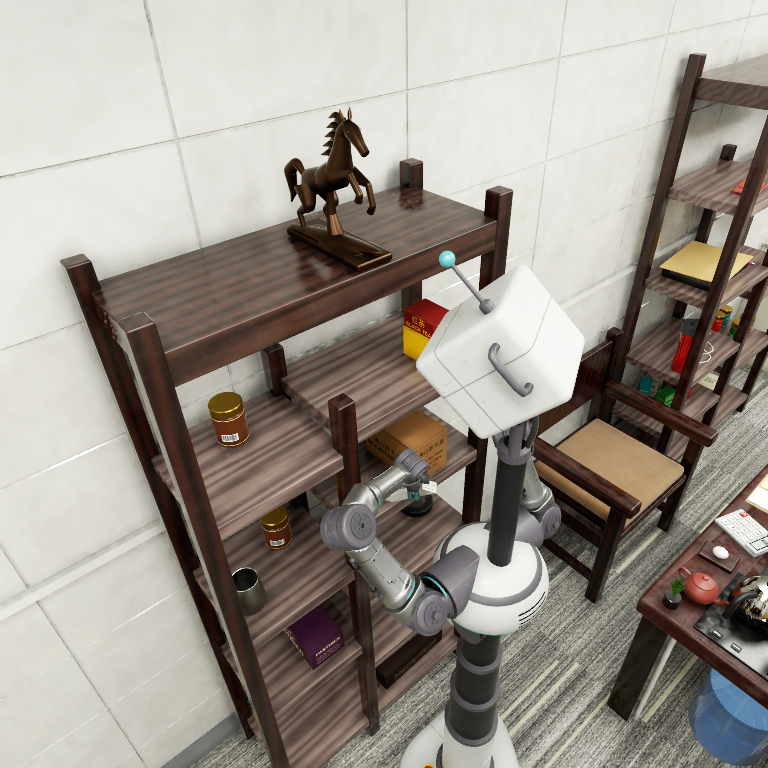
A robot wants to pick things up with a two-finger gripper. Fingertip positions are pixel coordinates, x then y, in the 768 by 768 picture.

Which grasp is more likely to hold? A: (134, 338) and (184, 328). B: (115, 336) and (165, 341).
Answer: B

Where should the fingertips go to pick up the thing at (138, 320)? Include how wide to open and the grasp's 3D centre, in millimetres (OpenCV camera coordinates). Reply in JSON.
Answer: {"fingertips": [[119, 346], [160, 330]], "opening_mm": 66, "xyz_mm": [-379, -71, 929]}

